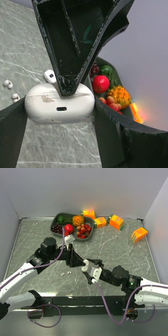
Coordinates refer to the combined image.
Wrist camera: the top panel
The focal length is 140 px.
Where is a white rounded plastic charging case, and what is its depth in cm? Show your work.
Pixel: (42, 106)
Edges: (24, 104), (94, 102)
Span in the image = √((94 − 24)² + (104 − 102)²) = 70 px
Real span ≈ 6.4 cm
Distance from the camera = focal length × real span / span in the image = 140 × 6.4 / 70 = 12.8 cm
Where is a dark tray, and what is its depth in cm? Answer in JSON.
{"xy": [115, 76], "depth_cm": 73.4}
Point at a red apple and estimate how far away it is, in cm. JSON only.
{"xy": [100, 83], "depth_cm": 60.6}
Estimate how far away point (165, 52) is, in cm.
60.9
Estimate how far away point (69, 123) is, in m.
0.131
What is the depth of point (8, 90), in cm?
40.9
